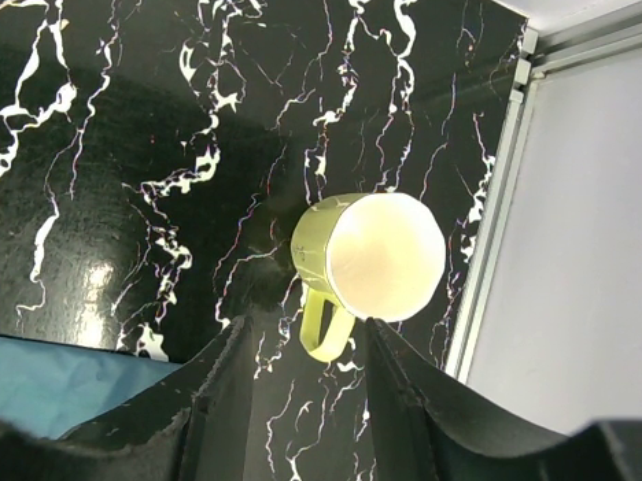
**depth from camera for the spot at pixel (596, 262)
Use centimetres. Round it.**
roughly 44 centimetres

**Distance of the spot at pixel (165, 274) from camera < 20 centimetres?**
no

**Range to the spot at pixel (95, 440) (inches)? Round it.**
roughly 3 inches

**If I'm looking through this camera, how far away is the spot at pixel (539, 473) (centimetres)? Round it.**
roughly 4 centimetres

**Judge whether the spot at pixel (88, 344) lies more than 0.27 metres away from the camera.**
yes

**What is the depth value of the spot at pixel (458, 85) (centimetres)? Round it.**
roughly 47 centimetres

